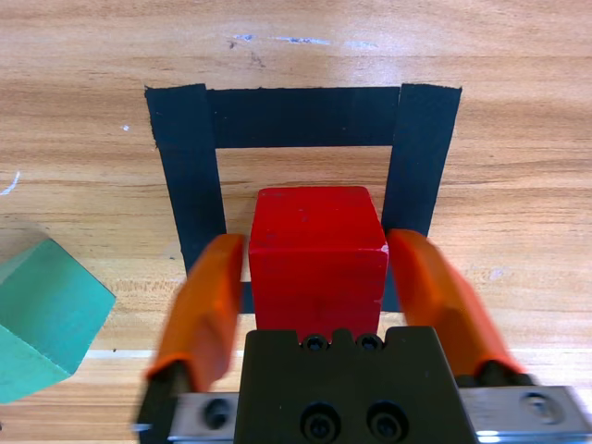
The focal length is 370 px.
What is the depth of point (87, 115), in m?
0.122
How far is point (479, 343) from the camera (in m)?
0.085
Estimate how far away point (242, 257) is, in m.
0.143
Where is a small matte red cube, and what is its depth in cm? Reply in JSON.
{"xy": [317, 259], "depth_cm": 10.3}
